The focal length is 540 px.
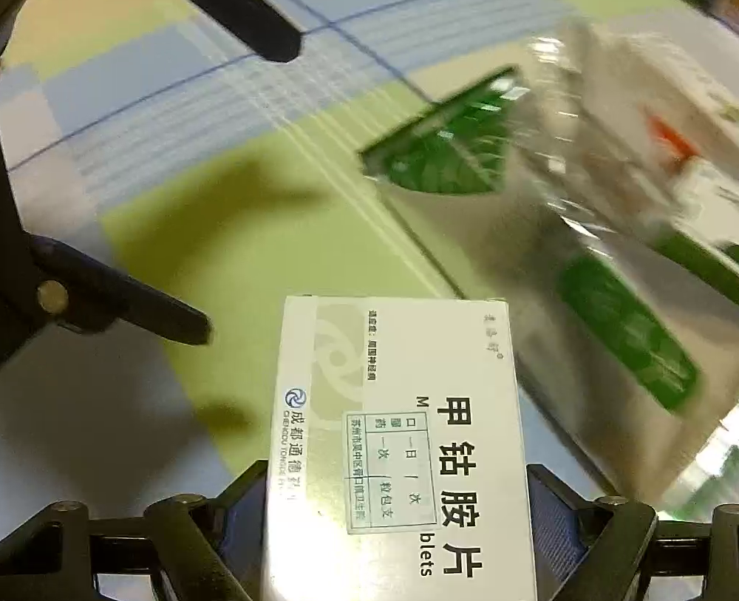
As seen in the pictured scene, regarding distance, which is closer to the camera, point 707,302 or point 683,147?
point 707,302

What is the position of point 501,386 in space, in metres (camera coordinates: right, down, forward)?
(0.034, 0.022, 0.138)

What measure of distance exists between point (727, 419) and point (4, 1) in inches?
8.99

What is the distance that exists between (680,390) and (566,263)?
5.2 centimetres

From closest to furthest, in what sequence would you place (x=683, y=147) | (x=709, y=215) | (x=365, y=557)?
(x=365, y=557), (x=709, y=215), (x=683, y=147)

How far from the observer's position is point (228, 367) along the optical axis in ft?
0.581

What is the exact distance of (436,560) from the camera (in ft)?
0.366

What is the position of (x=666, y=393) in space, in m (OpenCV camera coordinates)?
(0.088, 0.027, 0.144)

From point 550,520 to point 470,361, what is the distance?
48mm

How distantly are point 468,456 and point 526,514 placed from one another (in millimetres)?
20

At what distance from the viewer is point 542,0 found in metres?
0.327

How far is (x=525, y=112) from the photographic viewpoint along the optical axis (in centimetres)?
17.2

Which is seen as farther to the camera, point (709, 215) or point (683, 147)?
point (683, 147)

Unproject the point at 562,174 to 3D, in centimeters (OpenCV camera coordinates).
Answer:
(6.2, -4.2, 16.8)

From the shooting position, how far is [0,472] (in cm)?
15.0

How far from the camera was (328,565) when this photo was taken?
4.44 inches

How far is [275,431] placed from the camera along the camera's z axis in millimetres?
132

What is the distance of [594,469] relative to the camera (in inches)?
6.38

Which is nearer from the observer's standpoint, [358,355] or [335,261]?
[358,355]

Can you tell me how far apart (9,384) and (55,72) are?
0.679 ft

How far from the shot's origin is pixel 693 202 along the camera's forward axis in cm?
18.9

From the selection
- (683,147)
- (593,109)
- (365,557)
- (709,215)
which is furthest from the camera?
(683,147)

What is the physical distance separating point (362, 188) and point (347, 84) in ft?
0.242
